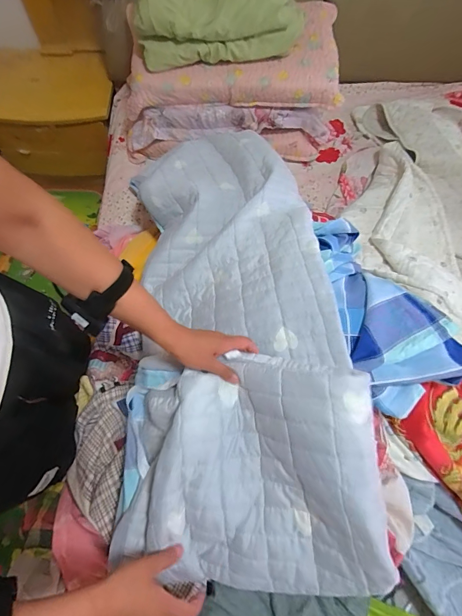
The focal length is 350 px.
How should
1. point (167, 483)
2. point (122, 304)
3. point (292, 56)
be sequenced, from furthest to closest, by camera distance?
point (292, 56) > point (167, 483) > point (122, 304)

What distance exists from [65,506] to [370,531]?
1.878 feet

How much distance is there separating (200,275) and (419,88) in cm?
127.0

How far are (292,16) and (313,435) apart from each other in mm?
1064

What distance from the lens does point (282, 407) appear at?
491 mm

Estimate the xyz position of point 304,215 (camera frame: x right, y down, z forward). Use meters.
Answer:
(0.148, -0.204, 0.749)

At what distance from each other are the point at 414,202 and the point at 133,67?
0.934 metres

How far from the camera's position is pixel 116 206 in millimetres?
1093

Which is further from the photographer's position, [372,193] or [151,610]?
[372,193]

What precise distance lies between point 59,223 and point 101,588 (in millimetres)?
430

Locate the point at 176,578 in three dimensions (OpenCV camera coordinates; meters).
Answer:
(-0.088, 0.393, 0.560)

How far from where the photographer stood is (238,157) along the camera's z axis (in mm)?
941

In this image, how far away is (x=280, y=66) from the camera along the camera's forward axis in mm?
984

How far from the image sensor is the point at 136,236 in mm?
993

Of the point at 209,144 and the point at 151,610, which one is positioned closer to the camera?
the point at 151,610

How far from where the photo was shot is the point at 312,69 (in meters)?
0.998

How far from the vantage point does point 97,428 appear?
0.717 metres

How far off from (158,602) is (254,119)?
116.7 centimetres

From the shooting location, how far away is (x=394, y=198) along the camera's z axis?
1039 millimetres

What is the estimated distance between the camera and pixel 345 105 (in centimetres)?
136.6

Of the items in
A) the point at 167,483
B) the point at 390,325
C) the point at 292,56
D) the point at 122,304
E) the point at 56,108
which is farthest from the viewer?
the point at 56,108

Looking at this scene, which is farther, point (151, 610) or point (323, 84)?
point (323, 84)

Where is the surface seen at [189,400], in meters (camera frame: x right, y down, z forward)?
(-0.066, 0.129, 0.527)
